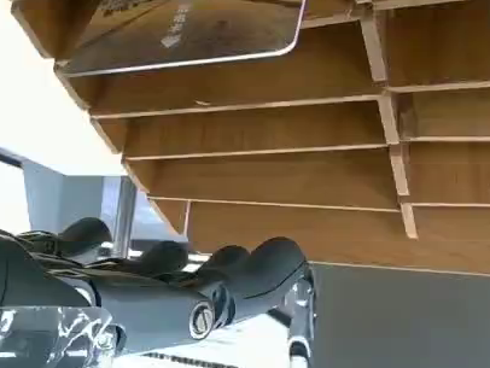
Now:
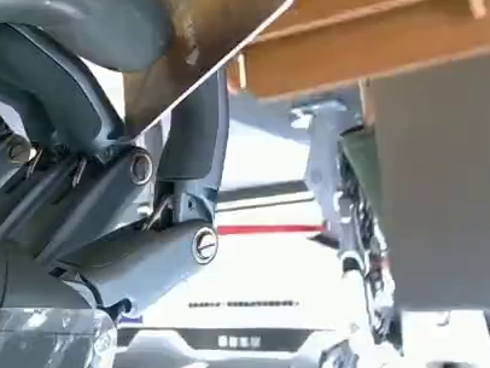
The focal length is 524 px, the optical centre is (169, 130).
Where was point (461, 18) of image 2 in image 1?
[397, 230]
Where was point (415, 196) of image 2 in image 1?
[345, 353]
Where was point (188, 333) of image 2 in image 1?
out of view
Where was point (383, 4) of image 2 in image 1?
[326, 206]
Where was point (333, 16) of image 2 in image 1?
[279, 204]
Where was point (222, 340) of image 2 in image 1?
out of view
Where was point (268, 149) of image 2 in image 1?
hidden
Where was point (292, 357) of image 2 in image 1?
out of view
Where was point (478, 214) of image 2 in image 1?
out of view
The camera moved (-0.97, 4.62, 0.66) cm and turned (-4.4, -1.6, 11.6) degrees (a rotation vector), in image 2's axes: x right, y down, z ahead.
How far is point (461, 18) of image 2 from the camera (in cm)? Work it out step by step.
Match in image 1: (397, 230)
Lens distortion: small
With the camera's turn undone = (397, 230) rotated by (4.4, 1.6, -11.6) degrees = (424, 141)
Shift in y = 141 - 18 = 123 px
Pixels from centre = 141 - 130 = 11 px
Depth = (focal length * move down - pixels from centre * move ahead) / shift = (524 * 4.62 - 11 * 0.66) / 123 = (2420.88 - 7.26) / 123 = 2413.62 / 123 = 19.6 cm
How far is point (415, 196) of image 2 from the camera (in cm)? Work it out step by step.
Match in image 1: (345, 353)
Lens distortion: small
With the camera's turn undone = (345, 353) rotated by (4.4, 1.6, -11.6) degrees = (393, 269)
Shift in y = 269 - 196 = 73 px
Pixels from centre = 269 - 130 = 139 px
Depth = (focal length * move down - pixels from centre * move ahead) / shift = (524 * 4.62 - 139 * 0.66) / 73 = (2420.88 - 91.74) / 73 = 2329.14 / 73 = 31.9 cm
